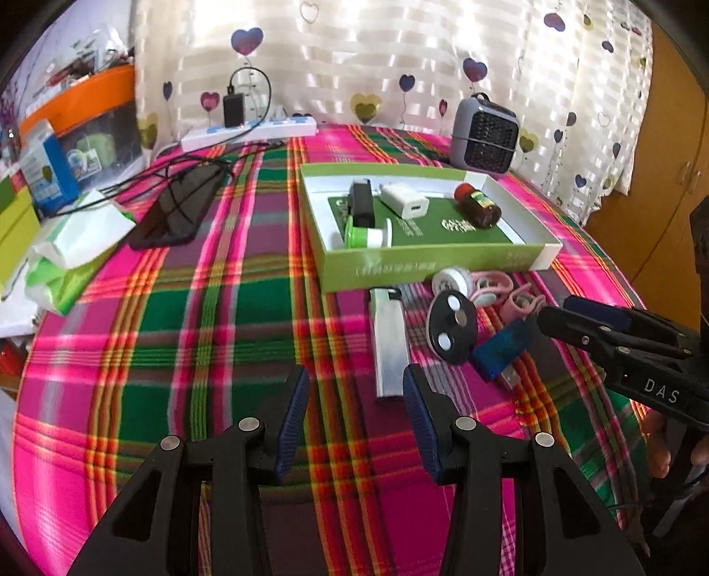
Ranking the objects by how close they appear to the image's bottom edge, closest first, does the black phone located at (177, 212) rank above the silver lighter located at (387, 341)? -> No
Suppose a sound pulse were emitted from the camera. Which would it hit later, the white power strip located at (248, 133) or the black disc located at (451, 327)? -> The white power strip
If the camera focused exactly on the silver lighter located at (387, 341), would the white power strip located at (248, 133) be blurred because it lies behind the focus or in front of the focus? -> Behind the focus
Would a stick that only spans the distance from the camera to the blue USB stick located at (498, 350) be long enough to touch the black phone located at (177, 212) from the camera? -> No
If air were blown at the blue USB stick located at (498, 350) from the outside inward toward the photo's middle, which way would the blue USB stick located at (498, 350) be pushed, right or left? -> Left
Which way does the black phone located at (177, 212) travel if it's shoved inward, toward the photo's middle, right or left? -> Right
